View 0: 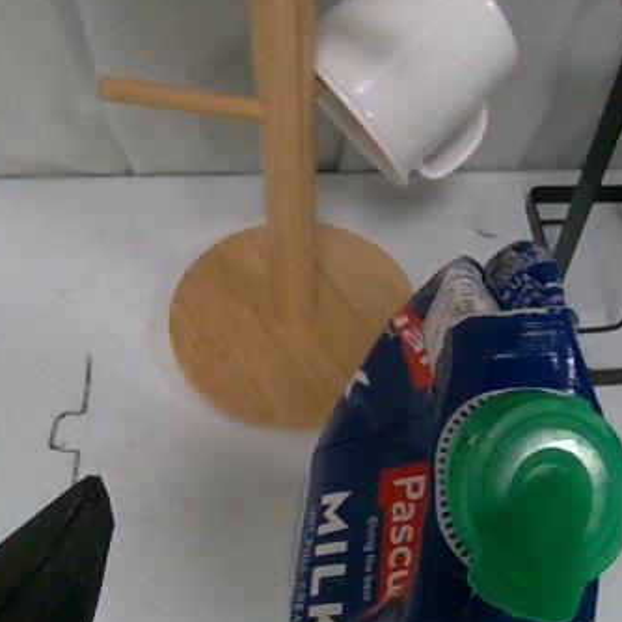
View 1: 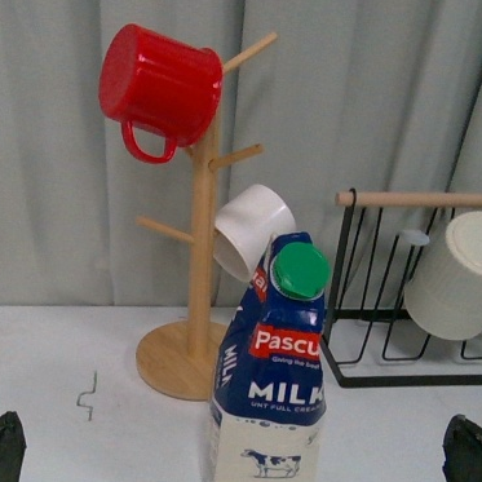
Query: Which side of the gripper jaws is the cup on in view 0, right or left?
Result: right
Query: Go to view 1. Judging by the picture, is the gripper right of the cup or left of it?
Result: right
